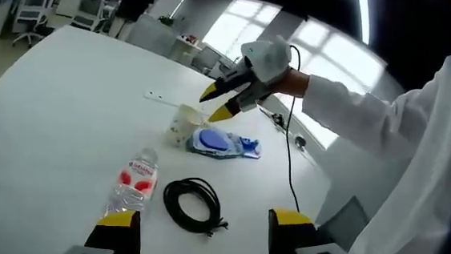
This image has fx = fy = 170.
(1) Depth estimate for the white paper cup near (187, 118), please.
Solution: About 13.7 inches from the camera.
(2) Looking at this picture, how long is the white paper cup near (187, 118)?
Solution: It measures roughly 3.9 inches.
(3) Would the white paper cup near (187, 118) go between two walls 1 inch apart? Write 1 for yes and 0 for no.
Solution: 0
